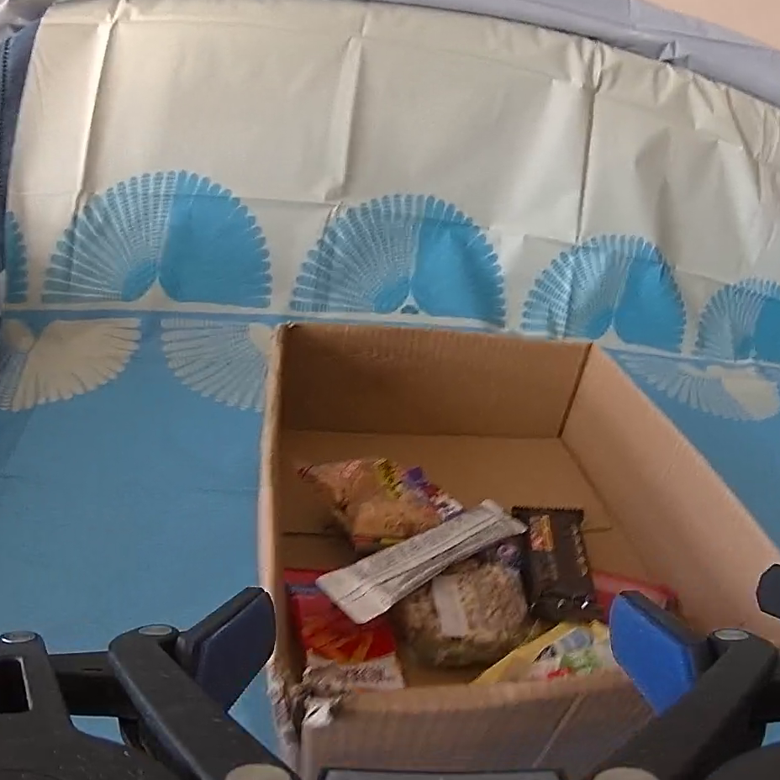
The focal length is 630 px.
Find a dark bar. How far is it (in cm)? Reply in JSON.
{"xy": [556, 559], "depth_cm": 41.7}
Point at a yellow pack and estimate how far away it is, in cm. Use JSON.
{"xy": [549, 656], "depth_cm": 34.0}
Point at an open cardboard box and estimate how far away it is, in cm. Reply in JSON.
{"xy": [658, 433], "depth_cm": 45.4}
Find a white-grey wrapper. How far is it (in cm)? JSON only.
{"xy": [418, 567], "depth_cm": 37.0}
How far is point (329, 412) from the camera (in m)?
0.531
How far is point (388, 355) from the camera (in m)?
0.512
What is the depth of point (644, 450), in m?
0.471
